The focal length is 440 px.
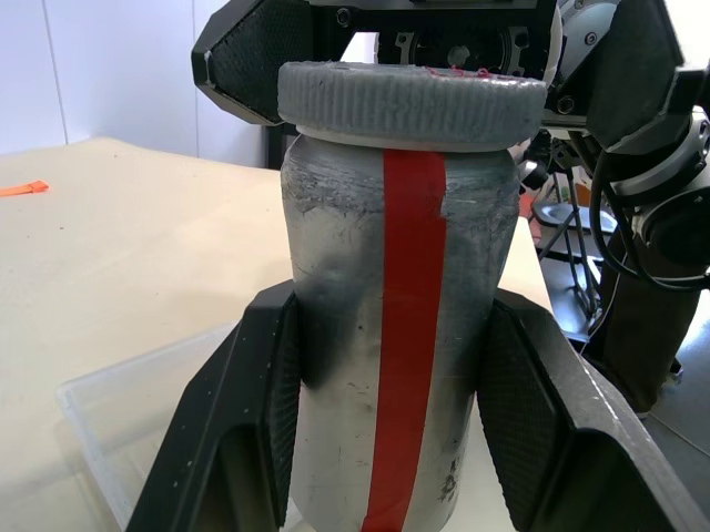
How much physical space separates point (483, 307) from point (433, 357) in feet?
0.041

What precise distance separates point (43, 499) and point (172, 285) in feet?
0.636

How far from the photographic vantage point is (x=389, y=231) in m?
0.067

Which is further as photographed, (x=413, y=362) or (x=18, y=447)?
(x=18, y=447)

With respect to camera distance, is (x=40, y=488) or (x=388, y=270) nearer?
(x=388, y=270)

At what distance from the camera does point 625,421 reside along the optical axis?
60 mm

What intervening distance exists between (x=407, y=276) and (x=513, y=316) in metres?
0.022

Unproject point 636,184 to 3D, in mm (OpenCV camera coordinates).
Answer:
(175, -52, 272)

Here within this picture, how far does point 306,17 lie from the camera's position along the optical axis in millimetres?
106

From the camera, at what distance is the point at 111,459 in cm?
20.4

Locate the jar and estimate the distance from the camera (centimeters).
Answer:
[399, 334], 7.4 centimeters

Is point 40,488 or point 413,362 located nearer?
point 413,362

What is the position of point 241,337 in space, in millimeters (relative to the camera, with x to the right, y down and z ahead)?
(-19, 12, 73)

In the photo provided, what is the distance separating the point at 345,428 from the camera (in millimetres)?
84

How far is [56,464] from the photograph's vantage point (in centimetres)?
19.9

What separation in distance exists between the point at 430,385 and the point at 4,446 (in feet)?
0.753

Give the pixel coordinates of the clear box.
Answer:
(143, 411)

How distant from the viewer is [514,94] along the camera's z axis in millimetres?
64

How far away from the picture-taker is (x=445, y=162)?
0.066m
